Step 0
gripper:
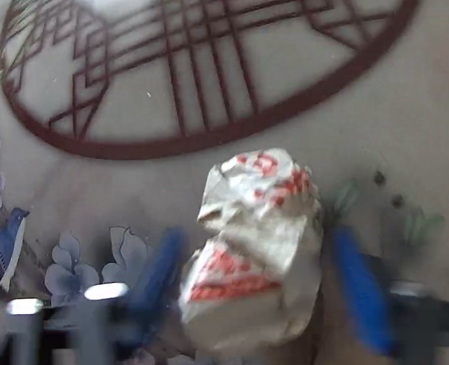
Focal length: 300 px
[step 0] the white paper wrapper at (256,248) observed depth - 10 cm.
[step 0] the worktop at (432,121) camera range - 14 cm.
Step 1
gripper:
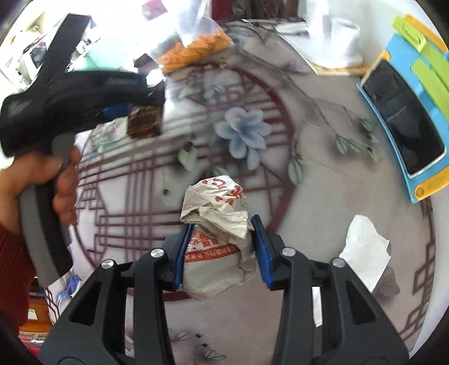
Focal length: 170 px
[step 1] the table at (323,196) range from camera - 16 cm.
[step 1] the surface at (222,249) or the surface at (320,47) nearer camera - The surface at (222,249).
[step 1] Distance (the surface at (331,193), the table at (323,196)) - 1 cm.
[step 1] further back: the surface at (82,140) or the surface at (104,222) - The surface at (82,140).
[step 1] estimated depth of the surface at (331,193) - 16 cm.
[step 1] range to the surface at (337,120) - 19 cm.
